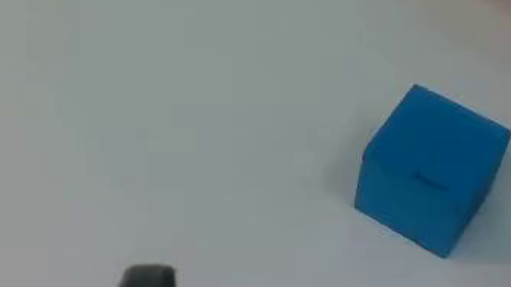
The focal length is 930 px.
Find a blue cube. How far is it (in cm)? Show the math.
Pixel: (431, 167)
Opposite edges: (392, 230), (464, 107)
Span in the image = √((464 - 392)² + (230 - 107)²) = 143 px
Real span ≈ 6.7 cm
Distance from the camera = focal length × real span / span in the image = 930 × 6.7 / 143 = 43.6 cm
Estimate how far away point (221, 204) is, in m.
0.456
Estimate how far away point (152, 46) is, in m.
0.524
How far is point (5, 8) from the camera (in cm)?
54.4
